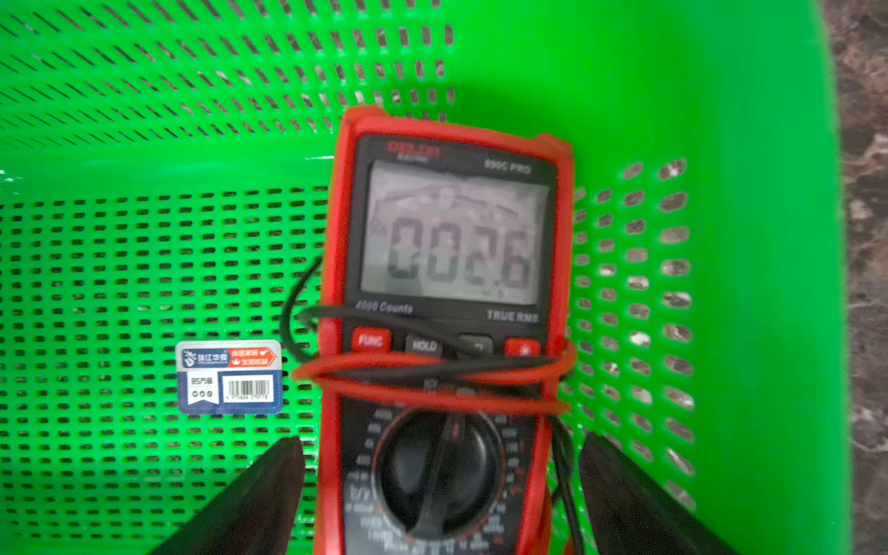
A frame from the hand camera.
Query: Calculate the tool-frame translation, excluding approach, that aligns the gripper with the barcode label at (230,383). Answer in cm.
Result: 10.7 centimeters left, then 2.6 centimeters down
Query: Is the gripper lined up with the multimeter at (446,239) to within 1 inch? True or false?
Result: false
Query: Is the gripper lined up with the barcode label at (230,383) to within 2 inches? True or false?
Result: false
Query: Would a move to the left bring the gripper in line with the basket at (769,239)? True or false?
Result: false
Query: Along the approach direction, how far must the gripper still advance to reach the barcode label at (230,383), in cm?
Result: about 5.4 centimeters
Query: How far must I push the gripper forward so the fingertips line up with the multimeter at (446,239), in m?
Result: about 0.023 meters
